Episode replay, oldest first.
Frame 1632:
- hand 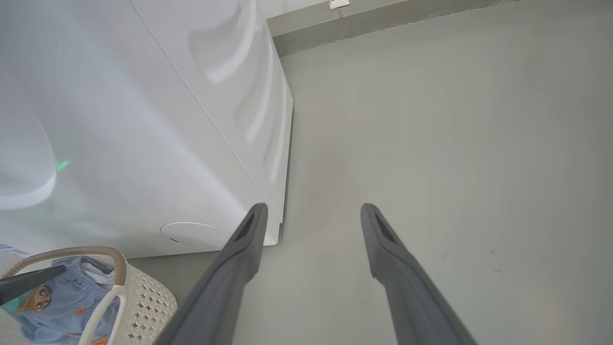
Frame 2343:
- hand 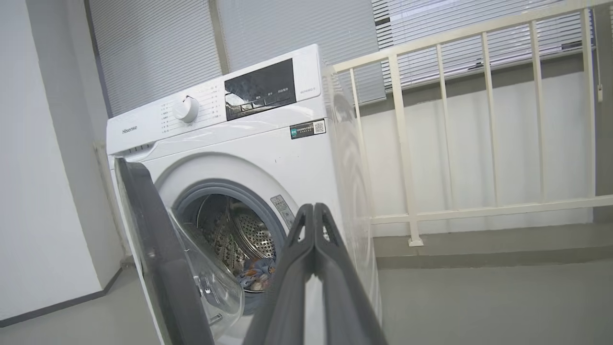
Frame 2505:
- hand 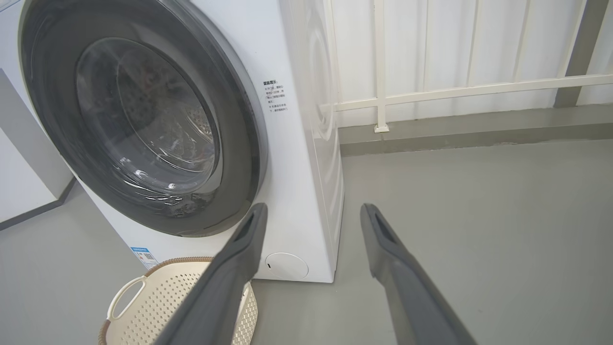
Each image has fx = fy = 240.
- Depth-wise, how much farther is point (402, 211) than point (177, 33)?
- Approximately 47.0cm
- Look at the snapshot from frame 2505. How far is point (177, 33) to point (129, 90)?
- Approximately 22.9cm
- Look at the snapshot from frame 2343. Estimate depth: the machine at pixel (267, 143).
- Approximately 43.8cm
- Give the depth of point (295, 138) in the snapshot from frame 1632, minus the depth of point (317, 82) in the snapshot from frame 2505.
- 7.7cm
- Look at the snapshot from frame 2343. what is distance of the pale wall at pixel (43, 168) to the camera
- Approximately 127.9cm
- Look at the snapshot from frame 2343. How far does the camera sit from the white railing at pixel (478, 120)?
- Approximately 105.9cm
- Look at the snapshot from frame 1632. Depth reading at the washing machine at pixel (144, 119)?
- Approximately 17.7cm
